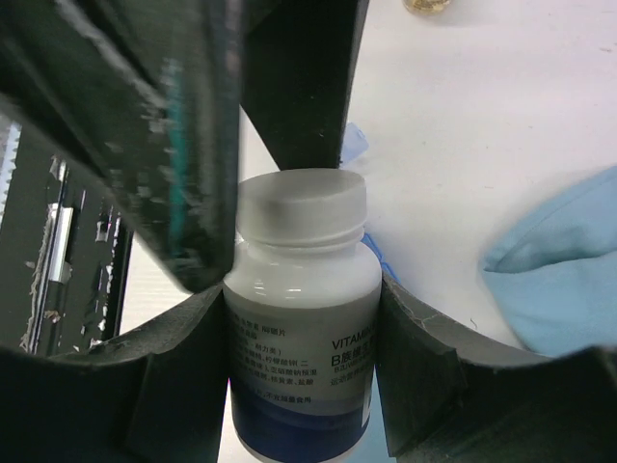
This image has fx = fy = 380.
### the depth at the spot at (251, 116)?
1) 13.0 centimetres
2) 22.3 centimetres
1

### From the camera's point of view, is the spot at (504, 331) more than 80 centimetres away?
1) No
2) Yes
1

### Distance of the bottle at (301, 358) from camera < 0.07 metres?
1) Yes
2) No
2

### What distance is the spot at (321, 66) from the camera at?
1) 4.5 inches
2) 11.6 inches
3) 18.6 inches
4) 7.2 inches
1

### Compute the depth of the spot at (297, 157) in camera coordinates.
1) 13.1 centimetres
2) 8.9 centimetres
1

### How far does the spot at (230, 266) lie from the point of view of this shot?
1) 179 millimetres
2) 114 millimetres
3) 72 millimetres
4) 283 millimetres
3

